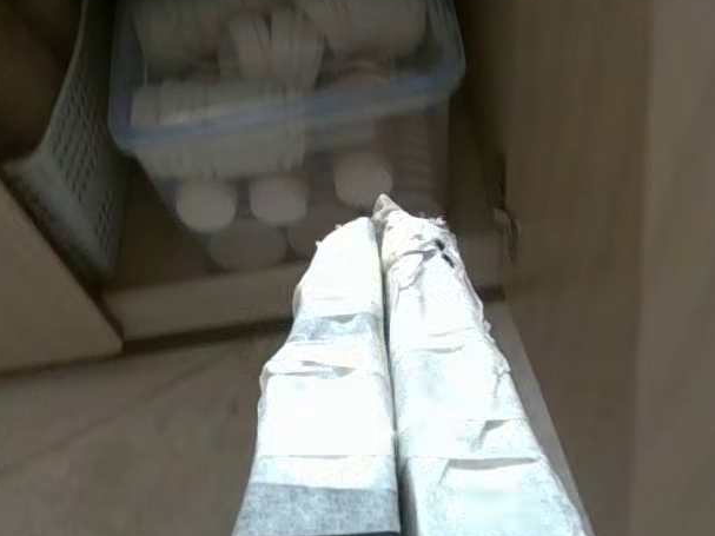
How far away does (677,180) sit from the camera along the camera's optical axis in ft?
1.093

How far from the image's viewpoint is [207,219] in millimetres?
723

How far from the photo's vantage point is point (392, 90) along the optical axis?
23.65 inches

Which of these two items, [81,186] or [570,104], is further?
[81,186]

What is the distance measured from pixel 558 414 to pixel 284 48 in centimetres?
40.2

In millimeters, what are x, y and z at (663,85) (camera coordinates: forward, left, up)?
(323, -127, 76)

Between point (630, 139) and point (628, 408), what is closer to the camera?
point (630, 139)

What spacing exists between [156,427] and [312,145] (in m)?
0.368

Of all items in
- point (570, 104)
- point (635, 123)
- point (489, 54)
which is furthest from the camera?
point (489, 54)

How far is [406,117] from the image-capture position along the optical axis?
63.8 cm

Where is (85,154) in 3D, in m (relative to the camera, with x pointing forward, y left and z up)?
(0.739, 0.271, 0.112)

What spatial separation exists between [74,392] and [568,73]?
0.649 meters

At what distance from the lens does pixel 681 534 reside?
0.438 m

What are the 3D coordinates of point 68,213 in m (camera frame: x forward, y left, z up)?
(0.731, 0.285, 0.053)

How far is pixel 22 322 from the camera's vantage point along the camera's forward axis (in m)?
0.735

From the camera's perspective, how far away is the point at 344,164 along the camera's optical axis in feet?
2.252

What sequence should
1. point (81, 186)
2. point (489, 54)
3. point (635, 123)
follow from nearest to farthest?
point (635, 123), point (489, 54), point (81, 186)

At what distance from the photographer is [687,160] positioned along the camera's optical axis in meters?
0.319

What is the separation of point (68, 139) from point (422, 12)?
1.160ft

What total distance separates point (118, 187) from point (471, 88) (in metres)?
0.392

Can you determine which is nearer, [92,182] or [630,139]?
[630,139]

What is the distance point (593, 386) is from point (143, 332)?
18.81 inches

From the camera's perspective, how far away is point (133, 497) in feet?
2.496
